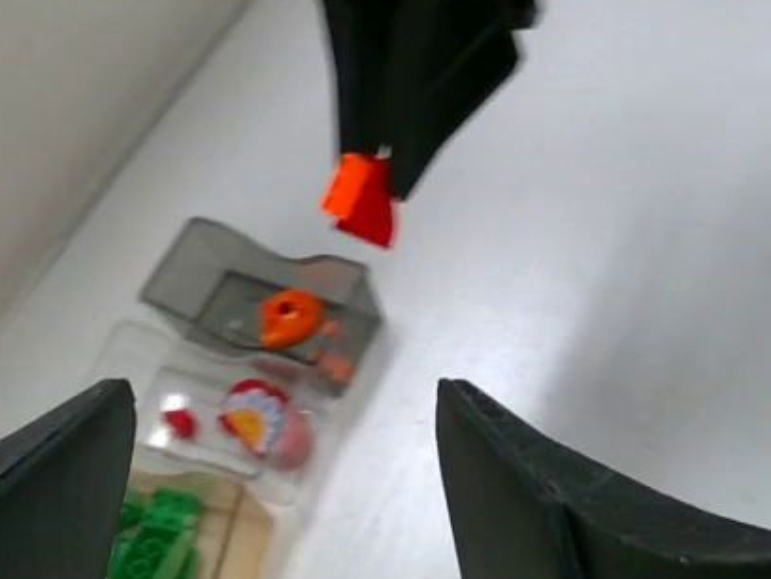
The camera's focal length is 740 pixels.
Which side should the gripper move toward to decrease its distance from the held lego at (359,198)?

right

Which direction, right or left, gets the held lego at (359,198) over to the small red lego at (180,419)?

left

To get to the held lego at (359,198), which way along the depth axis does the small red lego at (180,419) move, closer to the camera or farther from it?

closer

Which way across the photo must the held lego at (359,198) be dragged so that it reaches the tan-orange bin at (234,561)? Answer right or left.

left

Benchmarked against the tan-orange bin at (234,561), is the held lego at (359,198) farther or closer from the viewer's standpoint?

closer

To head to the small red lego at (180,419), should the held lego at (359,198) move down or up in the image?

down

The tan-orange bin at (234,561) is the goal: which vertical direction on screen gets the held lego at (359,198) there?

down

